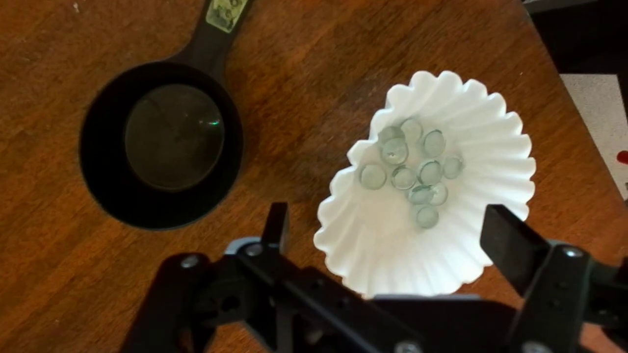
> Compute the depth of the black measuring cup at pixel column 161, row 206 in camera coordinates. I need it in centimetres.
21.9 cm
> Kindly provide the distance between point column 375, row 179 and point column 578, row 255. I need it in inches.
6.2 in
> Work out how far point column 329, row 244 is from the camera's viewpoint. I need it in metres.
0.227 m
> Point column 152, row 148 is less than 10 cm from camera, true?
no
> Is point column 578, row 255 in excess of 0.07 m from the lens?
yes
